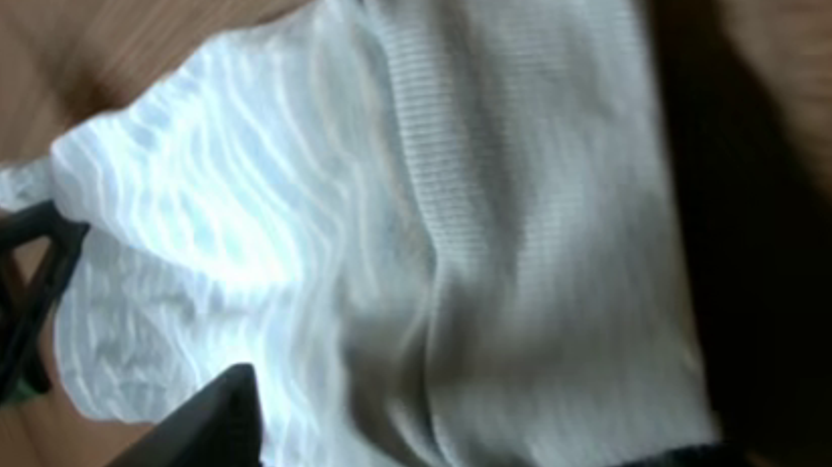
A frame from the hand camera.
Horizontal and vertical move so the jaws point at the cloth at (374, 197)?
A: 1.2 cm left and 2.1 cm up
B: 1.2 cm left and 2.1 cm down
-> A: 1.2 cm left and 2.1 cm up
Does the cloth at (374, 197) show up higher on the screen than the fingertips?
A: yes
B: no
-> A: yes
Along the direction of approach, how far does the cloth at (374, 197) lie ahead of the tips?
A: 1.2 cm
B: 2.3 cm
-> B: 2.3 cm
